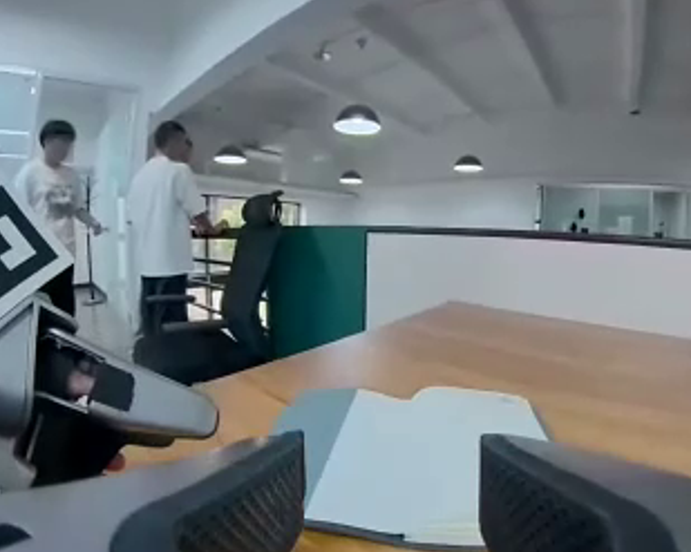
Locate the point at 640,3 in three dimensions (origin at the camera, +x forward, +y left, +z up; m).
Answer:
(2.103, -2.965, 2.845)

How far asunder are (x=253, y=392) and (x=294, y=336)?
1.26 meters

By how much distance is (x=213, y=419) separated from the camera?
18.5 centimetres

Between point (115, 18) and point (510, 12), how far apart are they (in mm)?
4240

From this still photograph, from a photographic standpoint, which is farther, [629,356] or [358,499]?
[629,356]

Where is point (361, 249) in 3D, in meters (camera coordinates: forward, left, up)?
(1.315, -0.060, 0.105)

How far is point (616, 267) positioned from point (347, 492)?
0.85m

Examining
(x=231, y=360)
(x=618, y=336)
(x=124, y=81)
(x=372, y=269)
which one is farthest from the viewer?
(x=124, y=81)

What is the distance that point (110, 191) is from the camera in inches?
124.59

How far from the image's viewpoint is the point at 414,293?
3.771 feet

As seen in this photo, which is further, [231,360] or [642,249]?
[231,360]

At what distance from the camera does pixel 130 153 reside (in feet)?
9.69

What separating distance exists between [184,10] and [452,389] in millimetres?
4021

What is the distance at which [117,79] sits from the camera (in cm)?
270.4

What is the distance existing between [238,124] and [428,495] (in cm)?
646.0

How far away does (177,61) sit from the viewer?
8.913 ft

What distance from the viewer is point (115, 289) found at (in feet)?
10.56

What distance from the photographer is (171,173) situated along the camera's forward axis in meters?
1.78

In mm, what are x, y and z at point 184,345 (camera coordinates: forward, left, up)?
(1550, 775, -332)

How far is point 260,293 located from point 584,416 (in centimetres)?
128.0

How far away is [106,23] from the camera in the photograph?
246.3cm

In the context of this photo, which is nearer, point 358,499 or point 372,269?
point 358,499

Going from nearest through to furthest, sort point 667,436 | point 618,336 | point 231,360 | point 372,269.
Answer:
point 667,436, point 618,336, point 372,269, point 231,360
